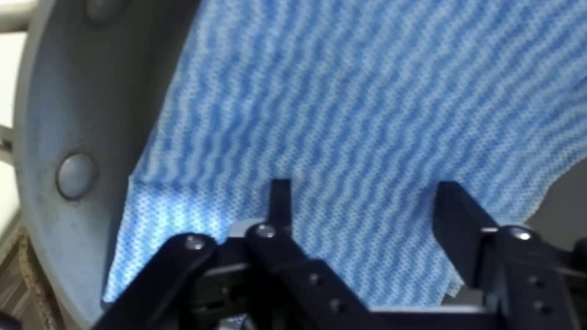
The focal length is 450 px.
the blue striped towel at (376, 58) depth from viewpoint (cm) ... 14.6
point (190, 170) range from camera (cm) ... 15.5
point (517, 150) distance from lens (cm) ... 15.6
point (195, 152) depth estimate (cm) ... 15.2
